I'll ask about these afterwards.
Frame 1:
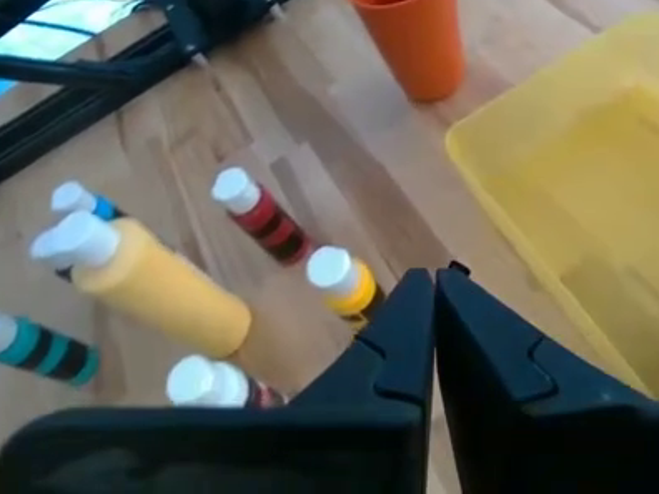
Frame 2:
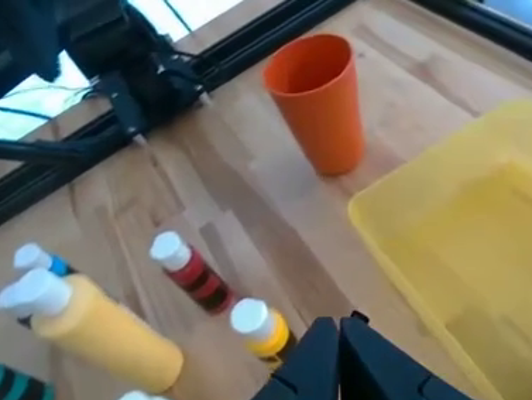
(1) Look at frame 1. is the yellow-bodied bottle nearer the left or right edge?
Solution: Left
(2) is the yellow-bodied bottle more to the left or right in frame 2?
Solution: Left
